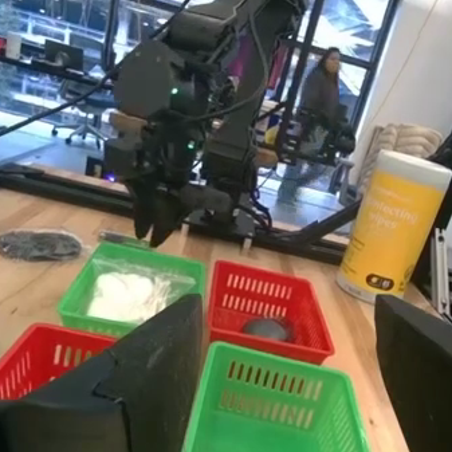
- In the photo, is the green basket at (275,425) further right or further left than the red basket at (52,348)?
= right
- Which is it in the photo: is the red basket at (52,348) up or down from the green basket at (275,425)?
= up
- Moving the gripper 9.4 inches ahead, are its fingertips carried past the red basket at (52,348)? Yes or no?
= Yes.
